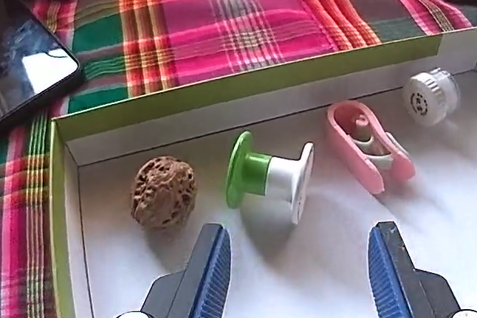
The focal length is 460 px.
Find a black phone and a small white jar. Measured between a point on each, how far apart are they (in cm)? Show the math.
Black phone: pixel (10, 68), depth ≈ 24.6 cm
Small white jar: pixel (425, 88), depth ≈ 22.0 cm
Difference in the image plane ≈ 24.6 cm
Depth difference = 24.6 − 22.0 = 2.6 cm
Total distance = √(difference in the image plane² + depth difference²) = √(24.6² + 2.6²) = 24.7 cm
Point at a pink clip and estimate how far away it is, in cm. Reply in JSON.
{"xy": [366, 155], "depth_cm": 20.6}
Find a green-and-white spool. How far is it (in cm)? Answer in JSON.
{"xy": [269, 177], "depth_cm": 18.0}
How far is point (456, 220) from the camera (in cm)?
19.7
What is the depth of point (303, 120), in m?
0.234
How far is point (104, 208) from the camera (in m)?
0.193
